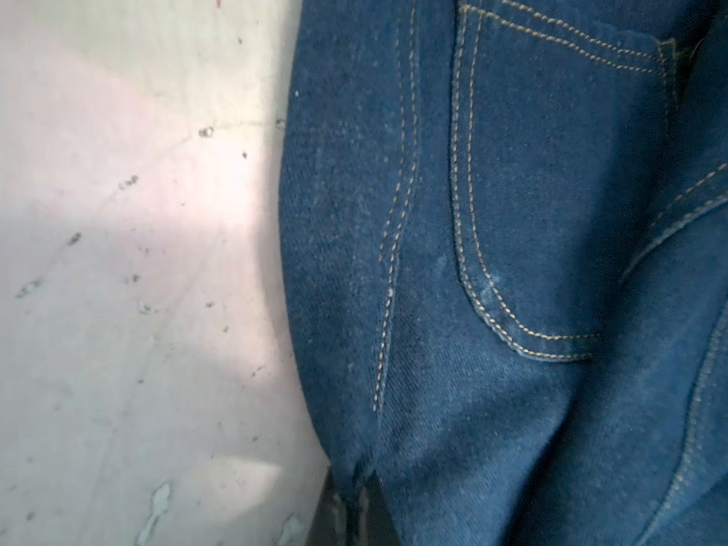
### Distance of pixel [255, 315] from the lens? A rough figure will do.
about 9 centimeters

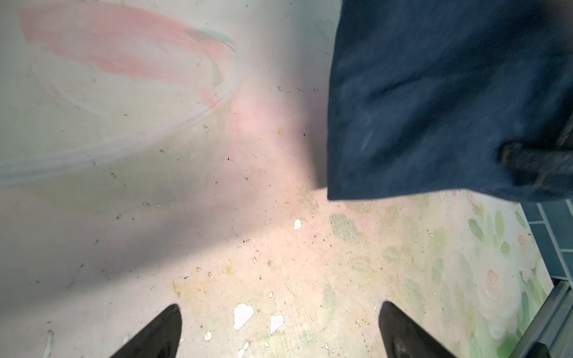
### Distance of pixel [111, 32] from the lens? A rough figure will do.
about 19 centimeters

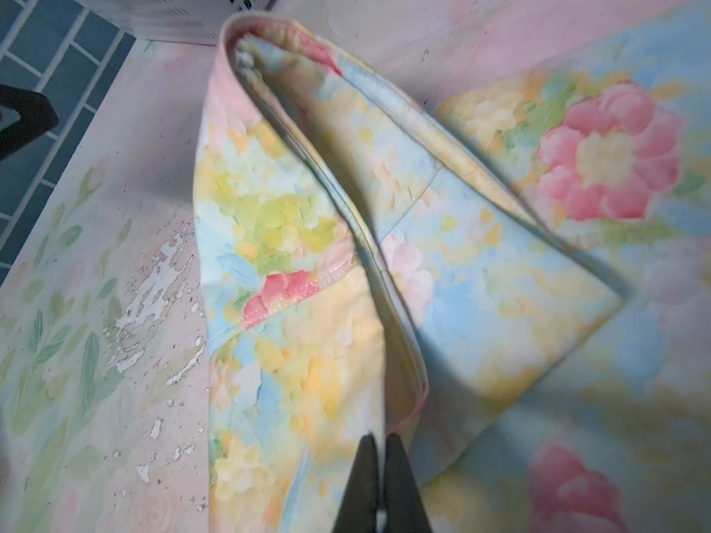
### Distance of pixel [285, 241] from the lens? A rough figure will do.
about 15 centimeters

